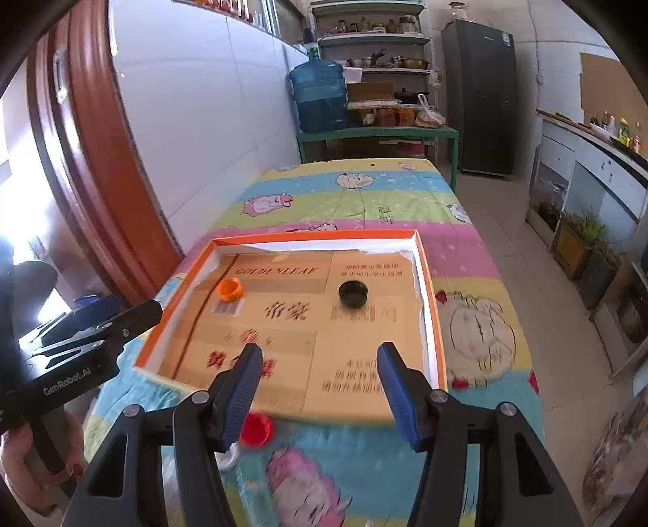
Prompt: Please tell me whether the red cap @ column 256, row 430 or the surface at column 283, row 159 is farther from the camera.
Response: the surface at column 283, row 159

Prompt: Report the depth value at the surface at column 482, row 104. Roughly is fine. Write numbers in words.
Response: one hundred thirty-two centimetres

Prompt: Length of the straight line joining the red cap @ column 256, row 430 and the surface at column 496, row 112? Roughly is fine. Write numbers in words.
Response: two hundred forty-seven centimetres

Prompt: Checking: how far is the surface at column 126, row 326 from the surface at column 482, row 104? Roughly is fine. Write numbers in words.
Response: two hundred forty centimetres

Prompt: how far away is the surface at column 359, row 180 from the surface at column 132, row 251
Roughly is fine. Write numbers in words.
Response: forty-eight centimetres

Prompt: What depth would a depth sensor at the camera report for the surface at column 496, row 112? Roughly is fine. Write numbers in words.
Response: one hundred thirty-two centimetres

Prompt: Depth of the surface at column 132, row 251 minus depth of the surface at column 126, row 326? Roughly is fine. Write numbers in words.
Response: eighteen centimetres

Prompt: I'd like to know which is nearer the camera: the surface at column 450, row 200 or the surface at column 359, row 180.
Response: the surface at column 450, row 200

